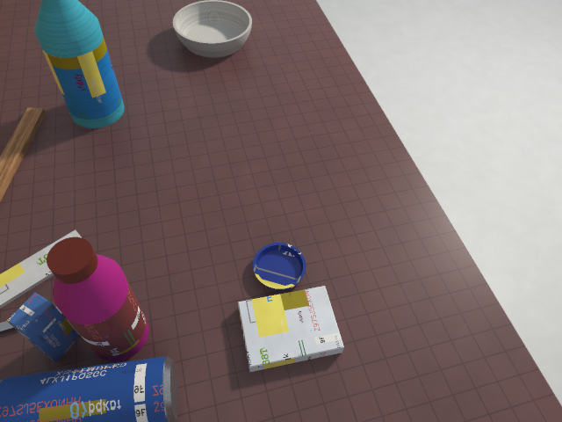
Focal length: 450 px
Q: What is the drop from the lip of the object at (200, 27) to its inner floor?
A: 0.03 m
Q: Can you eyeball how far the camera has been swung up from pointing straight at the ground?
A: 37°
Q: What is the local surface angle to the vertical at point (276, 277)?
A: 90°
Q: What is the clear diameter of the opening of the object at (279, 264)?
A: 0.05 m
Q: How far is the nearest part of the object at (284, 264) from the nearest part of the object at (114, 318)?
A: 0.11 m
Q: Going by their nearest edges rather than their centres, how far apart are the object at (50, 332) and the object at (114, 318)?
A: 0.01 m
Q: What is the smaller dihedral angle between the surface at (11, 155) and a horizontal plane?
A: 0°
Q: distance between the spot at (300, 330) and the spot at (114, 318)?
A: 0.16 m
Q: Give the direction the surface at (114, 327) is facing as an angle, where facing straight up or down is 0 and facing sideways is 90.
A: 90°
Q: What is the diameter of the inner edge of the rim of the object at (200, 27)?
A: 0.11 m
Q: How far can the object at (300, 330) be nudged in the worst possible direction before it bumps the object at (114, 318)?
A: 0.09 m
